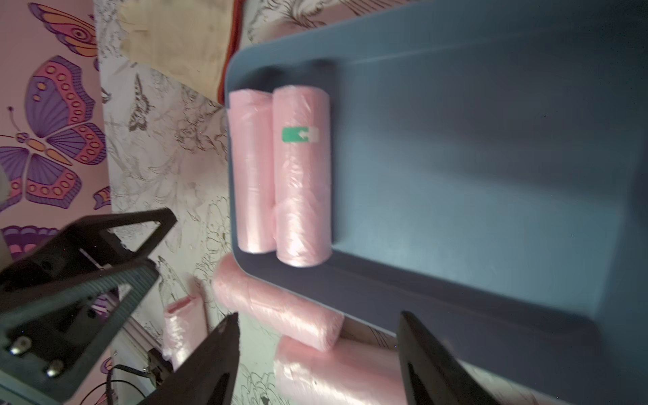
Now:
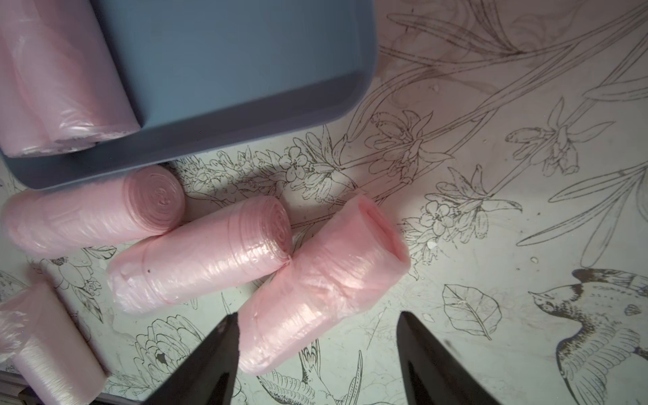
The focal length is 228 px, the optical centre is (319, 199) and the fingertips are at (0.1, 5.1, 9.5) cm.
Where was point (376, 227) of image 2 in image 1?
out of view
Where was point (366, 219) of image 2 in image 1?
out of view
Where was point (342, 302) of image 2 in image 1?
out of view
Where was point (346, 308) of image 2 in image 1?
out of view
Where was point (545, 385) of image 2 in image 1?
out of view
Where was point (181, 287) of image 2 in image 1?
out of view
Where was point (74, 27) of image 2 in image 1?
[323, 187]
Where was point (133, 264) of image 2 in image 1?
[303, 367]
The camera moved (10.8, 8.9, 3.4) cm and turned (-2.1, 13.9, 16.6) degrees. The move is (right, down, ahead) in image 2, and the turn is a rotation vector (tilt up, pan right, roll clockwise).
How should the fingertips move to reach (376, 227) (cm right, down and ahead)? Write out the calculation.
Same point in image 1: out of view, so can't triangulate
Depth ≈ 12.6 cm
Right of the camera ≈ 3.2 cm
Down from the camera ≈ 1.4 cm
Offset = (right, down, depth) − fingertips = (3.2, 1.4, 12.6) − (0.1, 5.1, 9.5) = (3.1, -3.7, 3.1) cm
Would closing now pinch that exact spot? no
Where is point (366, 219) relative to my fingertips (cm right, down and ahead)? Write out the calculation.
Same point in image 1: out of view, so can't triangulate
Depth ≈ 12.4 cm
Right of the camera = (x − centre x) × depth / focal length = (366 − 319) × 12.4 / 228 = 2.6 cm
Down from the camera = (y − centre y) × depth / focal length = (219 − 199) × 12.4 / 228 = 1.1 cm
Offset = (right, down, depth) − fingertips = (2.6, 1.1, 12.4) − (0.1, 5.1, 9.5) = (2.5, -4.0, 2.9) cm
Would closing now pinch that exact spot? no
